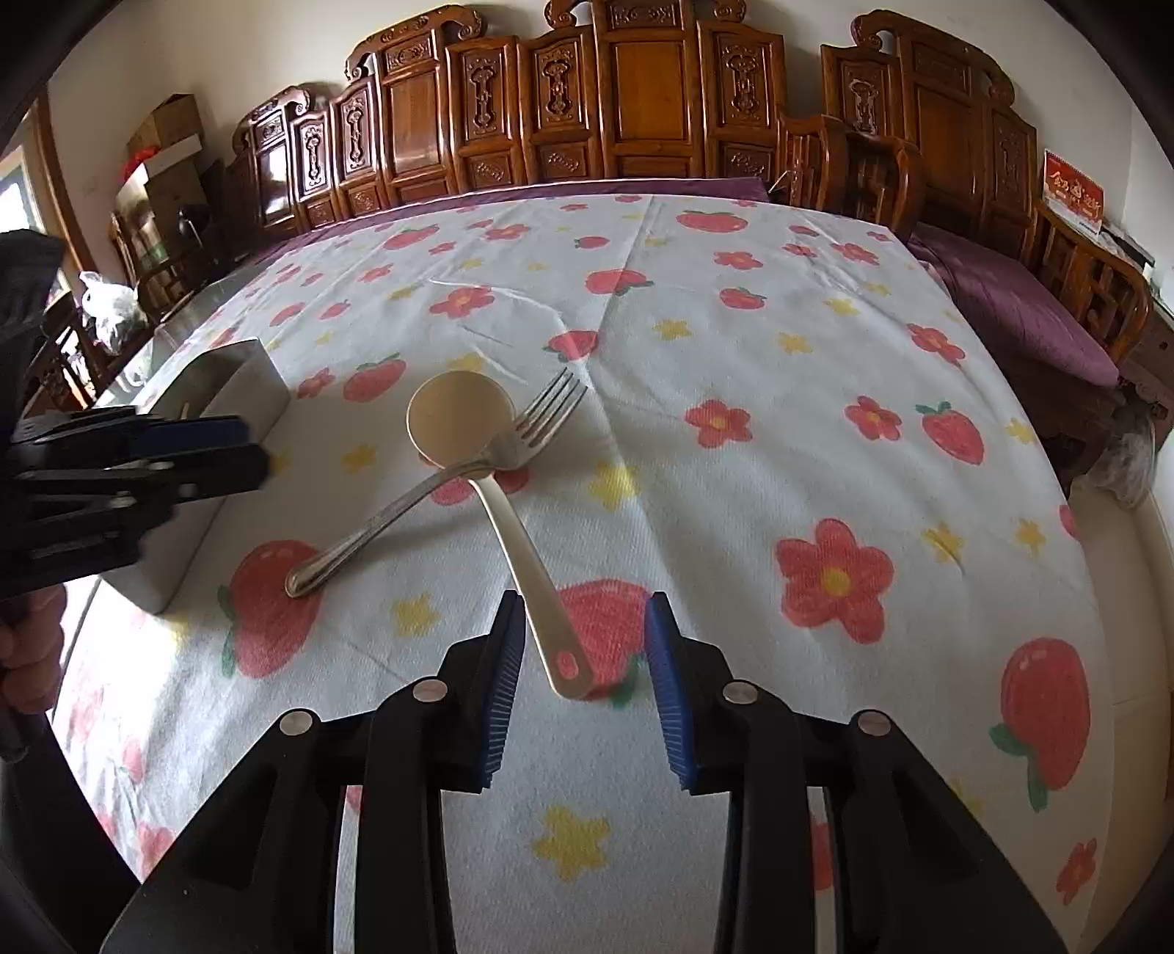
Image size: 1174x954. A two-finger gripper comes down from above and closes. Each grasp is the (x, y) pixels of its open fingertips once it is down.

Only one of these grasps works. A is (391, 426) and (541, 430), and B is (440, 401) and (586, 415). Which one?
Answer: B

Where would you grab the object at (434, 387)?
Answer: [[367, 533], [545, 506]]

